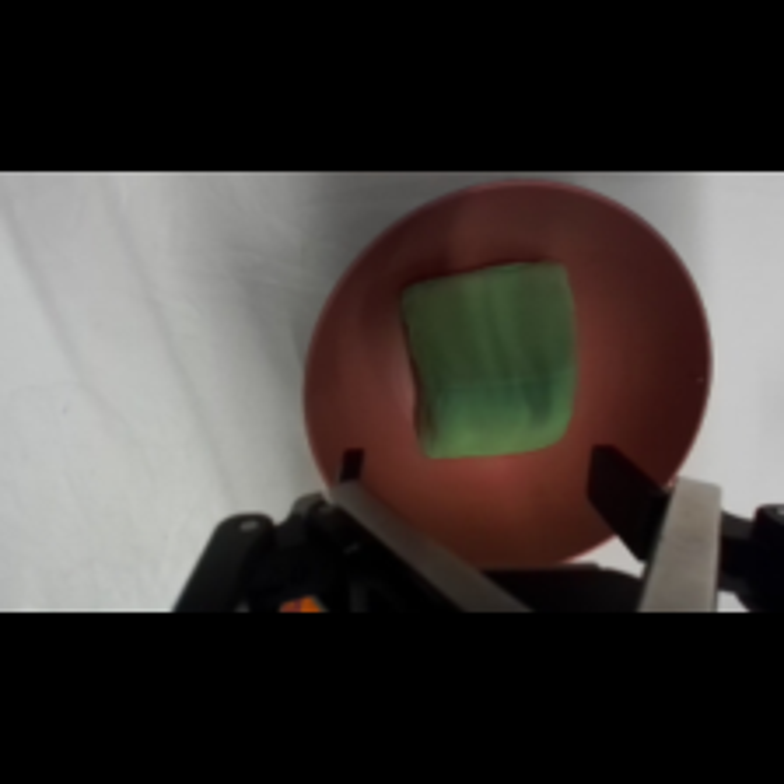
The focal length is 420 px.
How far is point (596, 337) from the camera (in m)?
0.217
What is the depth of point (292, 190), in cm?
20.4
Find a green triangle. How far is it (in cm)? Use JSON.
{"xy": [495, 362], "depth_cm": 18.5}
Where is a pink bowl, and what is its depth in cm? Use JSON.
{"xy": [358, 351], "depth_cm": 20.6}
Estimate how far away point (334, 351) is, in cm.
18.3
